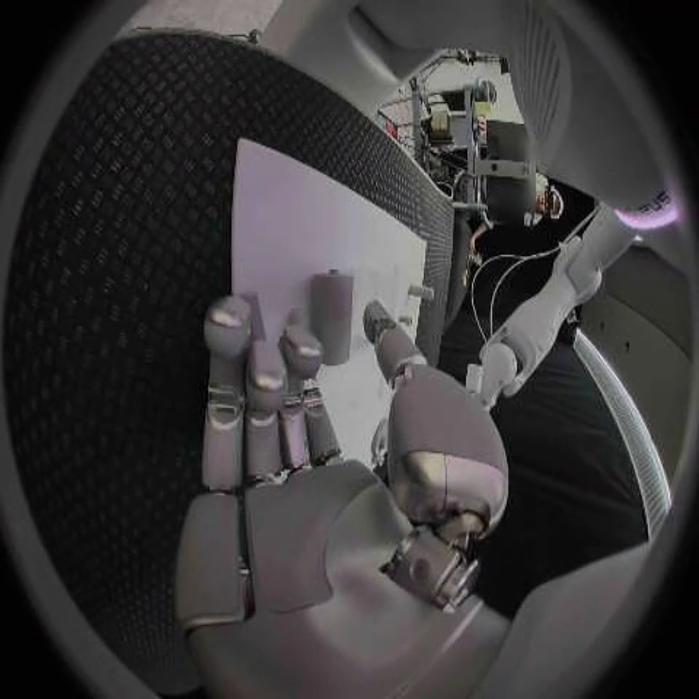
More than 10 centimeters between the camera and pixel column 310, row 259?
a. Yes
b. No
a. Yes
